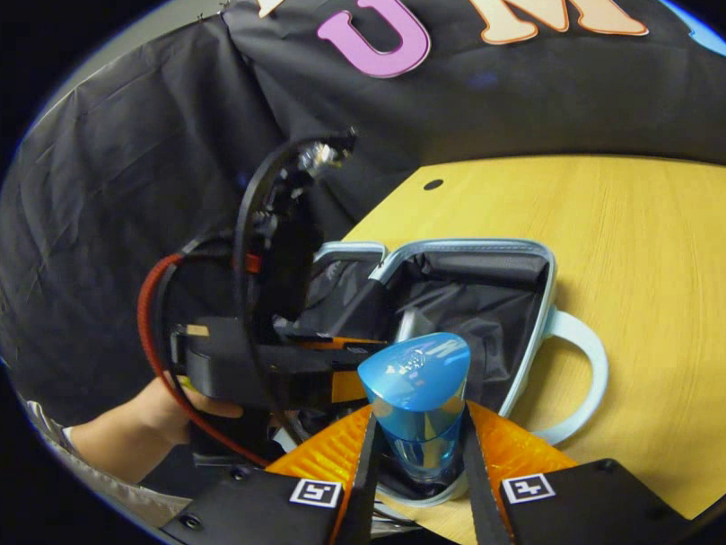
At what distance from the camera does point x=394, y=195 appear in inches?

Looks like 30.1 inches.

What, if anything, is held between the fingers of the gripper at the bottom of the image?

The gripper is holding a blue bottle with a shiny, slanted top.

The suitcase @ x=463, y=245 closer than 10 inches to the lens?

nope

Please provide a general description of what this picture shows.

The picture shows a gripper with orange and black fingers holding a blue item near an open, black-lined case on a light wooden surface, while a person's hand holds another device at the left, in front of a black backdrop with colorful letters.

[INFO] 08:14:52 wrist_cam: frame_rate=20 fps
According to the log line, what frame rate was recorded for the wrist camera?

The recorded frame rate was 20 fps.

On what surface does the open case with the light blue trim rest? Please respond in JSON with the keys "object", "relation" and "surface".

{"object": "open case with light blue trim", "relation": "on", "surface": "wooden table"}

From where the camera stands, is point x=544, y=109 or the blue bottle @ x=418, y=373 closer?

I'd say the blue bottle @ x=418, y=373.

Let me check the distance from the suitcase @ x=463, y=245 to the blue bottle @ x=418, y=373. In inches, please.

roughly 11.7 inches

